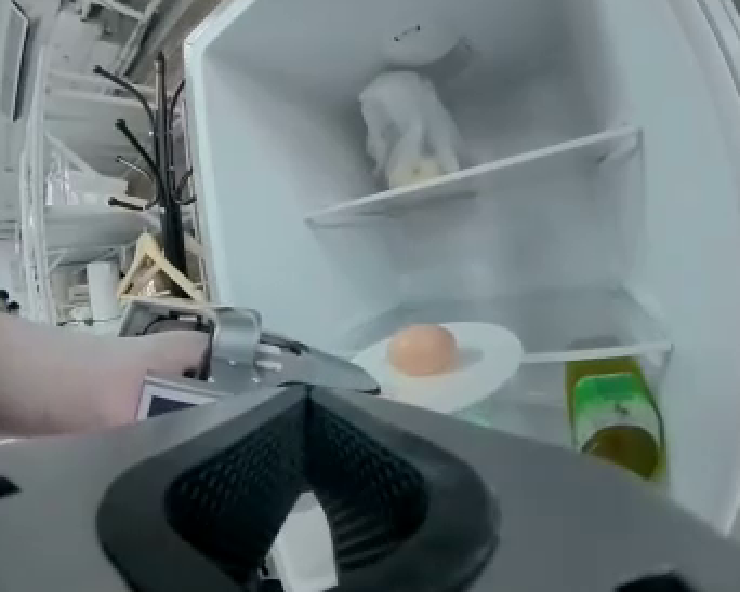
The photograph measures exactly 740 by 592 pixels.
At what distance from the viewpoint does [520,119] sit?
1.692 feet

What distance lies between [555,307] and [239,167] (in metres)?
0.56

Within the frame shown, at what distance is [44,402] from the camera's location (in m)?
0.12

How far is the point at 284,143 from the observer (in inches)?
16.73

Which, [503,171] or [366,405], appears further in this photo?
[503,171]

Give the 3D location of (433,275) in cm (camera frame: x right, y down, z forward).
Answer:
(13.1, -4.0, 67.4)

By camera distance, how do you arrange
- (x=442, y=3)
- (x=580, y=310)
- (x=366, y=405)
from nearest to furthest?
(x=366, y=405), (x=442, y=3), (x=580, y=310)

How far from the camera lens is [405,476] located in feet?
0.25

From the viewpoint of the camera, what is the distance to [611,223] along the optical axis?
48.6cm

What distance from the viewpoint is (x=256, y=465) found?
84 mm

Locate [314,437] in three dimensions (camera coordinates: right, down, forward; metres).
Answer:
(-0.017, 0.047, 0.105)

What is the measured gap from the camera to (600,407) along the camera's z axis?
0.33 meters

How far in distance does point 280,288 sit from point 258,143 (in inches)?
7.77

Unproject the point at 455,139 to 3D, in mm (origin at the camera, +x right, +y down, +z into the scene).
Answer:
(134, -230, 452)

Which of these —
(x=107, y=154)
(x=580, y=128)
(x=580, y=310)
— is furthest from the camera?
(x=107, y=154)

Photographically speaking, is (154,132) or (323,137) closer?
(323,137)

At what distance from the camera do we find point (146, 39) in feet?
4.10

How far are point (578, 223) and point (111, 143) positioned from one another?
5.812 feet

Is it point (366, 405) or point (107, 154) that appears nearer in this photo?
point (366, 405)

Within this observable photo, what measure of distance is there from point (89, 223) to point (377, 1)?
1276mm

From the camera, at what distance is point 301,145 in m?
0.46

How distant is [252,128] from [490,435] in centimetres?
43.0

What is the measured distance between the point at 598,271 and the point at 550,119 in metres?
0.27
